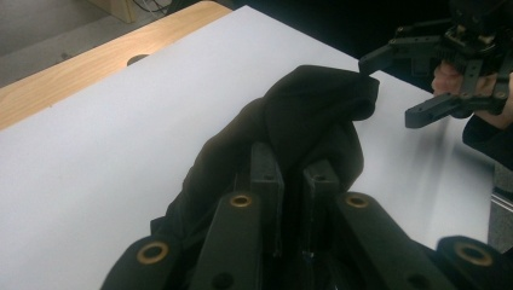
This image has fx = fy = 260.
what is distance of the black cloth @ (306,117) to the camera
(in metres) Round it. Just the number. 0.12
